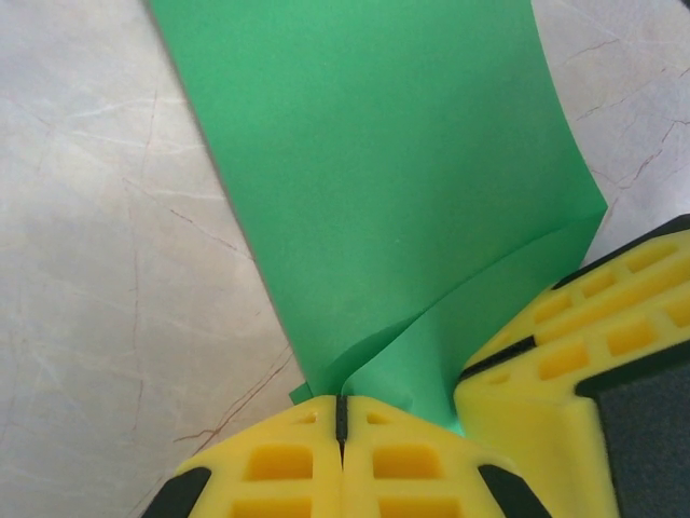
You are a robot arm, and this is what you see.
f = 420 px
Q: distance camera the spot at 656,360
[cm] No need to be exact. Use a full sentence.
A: The spot at 656,360 has a depth from the camera of 6 centimetres.
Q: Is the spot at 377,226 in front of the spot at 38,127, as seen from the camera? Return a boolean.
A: false
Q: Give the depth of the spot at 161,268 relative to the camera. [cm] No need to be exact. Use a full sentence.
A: Along the camera's viewing axis, the spot at 161,268 is 8 centimetres out.
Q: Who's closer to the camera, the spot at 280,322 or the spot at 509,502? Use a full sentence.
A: In the depth comparison of the spot at 280,322 and the spot at 509,502, the closer one is the spot at 509,502.
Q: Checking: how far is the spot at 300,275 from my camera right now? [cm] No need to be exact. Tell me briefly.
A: The spot at 300,275 sits 9 centimetres from the camera.
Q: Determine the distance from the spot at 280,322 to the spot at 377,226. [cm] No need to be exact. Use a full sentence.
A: The spot at 280,322 and the spot at 377,226 are 3 centimetres apart.
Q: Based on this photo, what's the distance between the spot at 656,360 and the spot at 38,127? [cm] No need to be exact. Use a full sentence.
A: The 3D distance between the spot at 656,360 and the spot at 38,127 comes to 11 centimetres.
